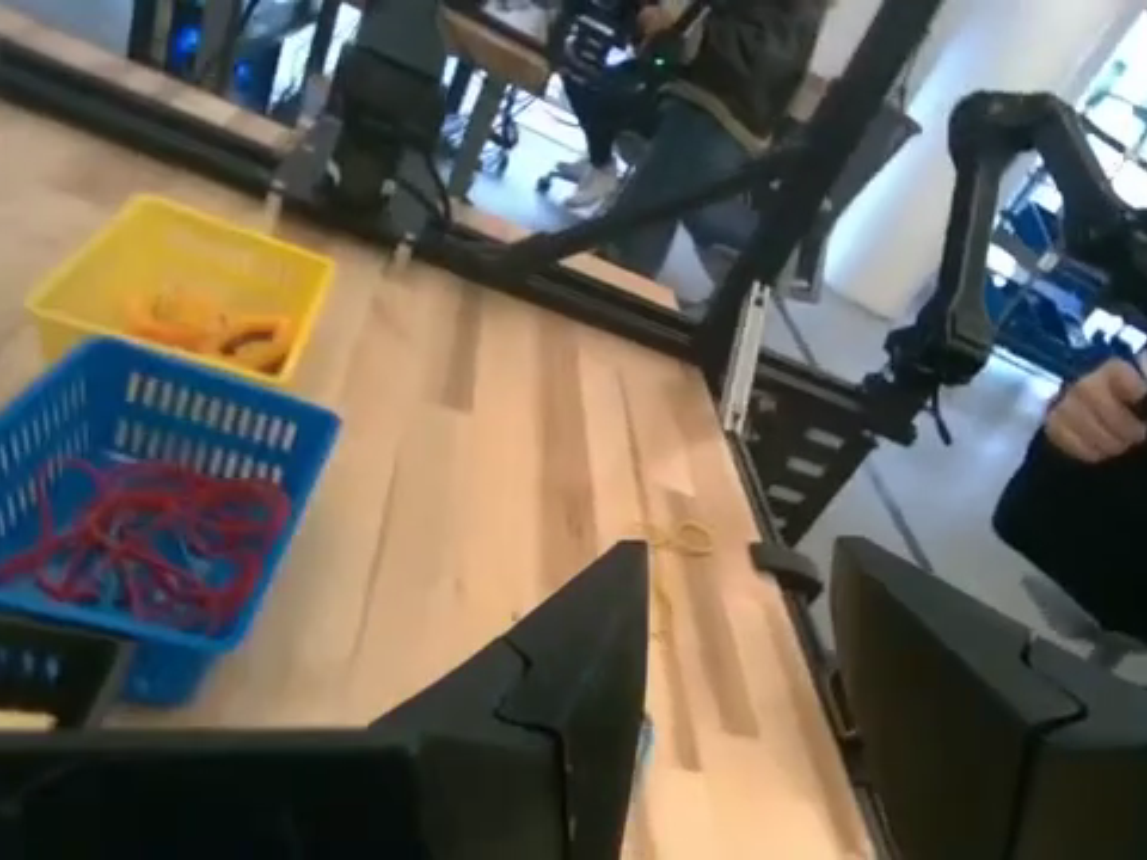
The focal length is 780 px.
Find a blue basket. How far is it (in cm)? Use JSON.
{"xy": [125, 404], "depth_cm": 35.7}
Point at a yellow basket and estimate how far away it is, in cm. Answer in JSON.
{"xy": [166, 249], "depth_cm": 46.3}
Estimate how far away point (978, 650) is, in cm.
7.1
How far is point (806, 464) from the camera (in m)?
0.886
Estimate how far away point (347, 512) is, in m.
0.416
